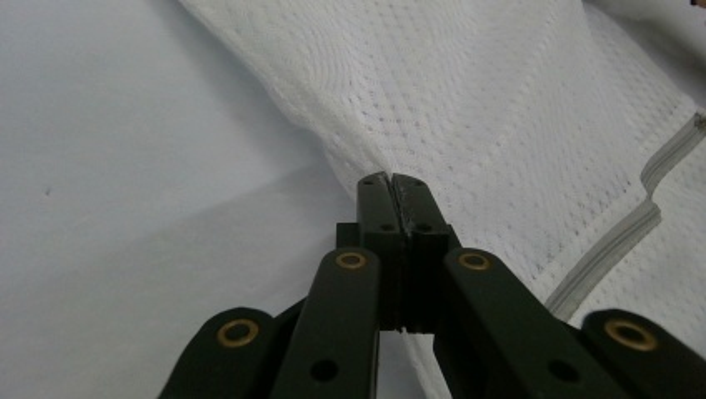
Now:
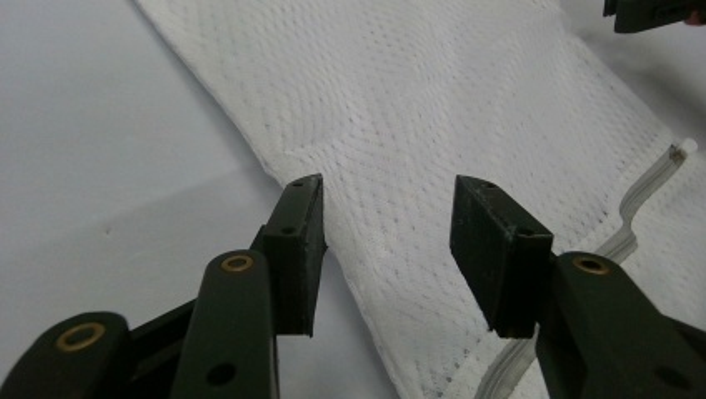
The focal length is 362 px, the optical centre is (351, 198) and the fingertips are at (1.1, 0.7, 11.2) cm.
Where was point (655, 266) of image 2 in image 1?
[680, 241]
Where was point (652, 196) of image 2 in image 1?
[675, 166]
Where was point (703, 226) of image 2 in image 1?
out of view
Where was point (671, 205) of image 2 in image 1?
[698, 176]
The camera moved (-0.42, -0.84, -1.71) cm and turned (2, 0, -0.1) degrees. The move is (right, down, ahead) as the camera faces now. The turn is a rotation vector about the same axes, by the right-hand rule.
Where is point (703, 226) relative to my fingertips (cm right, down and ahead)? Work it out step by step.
In image 1: out of view, so can't triangulate
Estimated depth ≈ 23.3 cm
Right of the camera ≈ 22.9 cm
Down from the camera ≈ 1.8 cm
Offset = (right, down, depth) − fingertips = (22.9, 1.8, 23.3) − (1.1, 0.7, 11.2) = (21.8, 1.1, 12.1) cm
Would closing now pinch that exact spot? no
